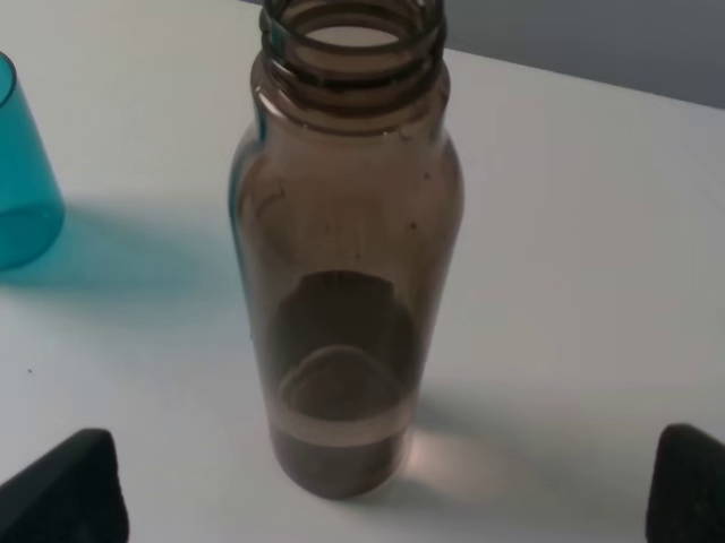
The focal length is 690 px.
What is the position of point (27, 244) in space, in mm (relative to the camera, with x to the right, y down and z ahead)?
(-169, -14, 349)

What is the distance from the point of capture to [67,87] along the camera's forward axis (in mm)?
425

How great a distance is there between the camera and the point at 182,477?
291 mm

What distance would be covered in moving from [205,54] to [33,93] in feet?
0.349

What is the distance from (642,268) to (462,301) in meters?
0.103

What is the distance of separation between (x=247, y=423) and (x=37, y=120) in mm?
232

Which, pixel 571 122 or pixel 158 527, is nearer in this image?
pixel 158 527

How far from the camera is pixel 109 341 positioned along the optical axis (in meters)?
0.330

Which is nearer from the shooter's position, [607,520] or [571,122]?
[607,520]

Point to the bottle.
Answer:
[346, 283]

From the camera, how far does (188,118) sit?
41.7cm

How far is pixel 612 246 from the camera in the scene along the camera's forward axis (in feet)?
1.251

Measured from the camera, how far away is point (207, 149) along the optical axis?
0.404m

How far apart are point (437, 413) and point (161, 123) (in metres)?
0.238

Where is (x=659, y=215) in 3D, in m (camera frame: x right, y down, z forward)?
(0.168, -0.033, 0.396)

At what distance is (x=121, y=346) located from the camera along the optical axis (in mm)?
328

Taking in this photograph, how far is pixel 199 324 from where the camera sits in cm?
33.8
